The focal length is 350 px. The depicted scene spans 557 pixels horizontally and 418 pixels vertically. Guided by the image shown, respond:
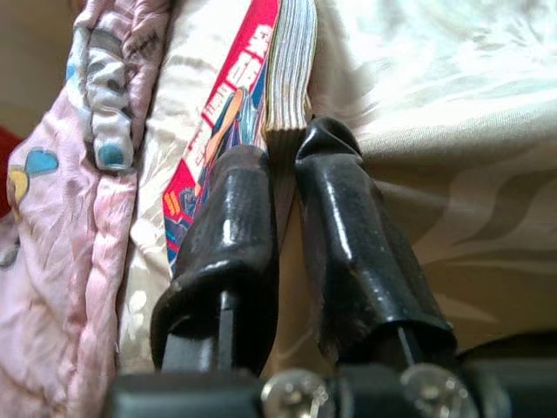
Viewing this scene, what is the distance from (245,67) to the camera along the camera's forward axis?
17.4 centimetres

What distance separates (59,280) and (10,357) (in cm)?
9.1

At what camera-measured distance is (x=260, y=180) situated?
0.233 feet

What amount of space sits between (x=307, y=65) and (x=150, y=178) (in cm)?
29.1

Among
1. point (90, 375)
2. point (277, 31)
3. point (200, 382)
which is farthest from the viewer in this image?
point (90, 375)

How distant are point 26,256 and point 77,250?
6.3cm

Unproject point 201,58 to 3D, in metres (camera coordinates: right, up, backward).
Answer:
(-0.077, 0.148, -0.354)

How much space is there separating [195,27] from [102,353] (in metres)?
0.350

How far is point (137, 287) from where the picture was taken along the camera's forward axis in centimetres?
31.2

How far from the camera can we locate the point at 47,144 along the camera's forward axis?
0.439 meters

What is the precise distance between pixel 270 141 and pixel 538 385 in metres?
0.070

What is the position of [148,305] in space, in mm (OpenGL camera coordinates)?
(-108, -84, -290)

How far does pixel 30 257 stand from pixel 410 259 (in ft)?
1.379

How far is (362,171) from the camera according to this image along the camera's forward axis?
0.075 meters

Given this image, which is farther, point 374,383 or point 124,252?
point 124,252

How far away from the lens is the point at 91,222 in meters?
0.373

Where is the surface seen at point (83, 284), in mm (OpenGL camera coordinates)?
(-191, -79, -343)

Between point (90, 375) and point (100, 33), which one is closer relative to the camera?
point (90, 375)

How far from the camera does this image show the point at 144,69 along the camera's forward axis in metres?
0.437

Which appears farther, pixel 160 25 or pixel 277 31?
pixel 160 25

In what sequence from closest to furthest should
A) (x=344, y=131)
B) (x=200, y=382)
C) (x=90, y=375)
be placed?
(x=200, y=382) → (x=344, y=131) → (x=90, y=375)

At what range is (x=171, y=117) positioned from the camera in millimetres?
365

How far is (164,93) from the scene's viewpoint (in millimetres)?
397
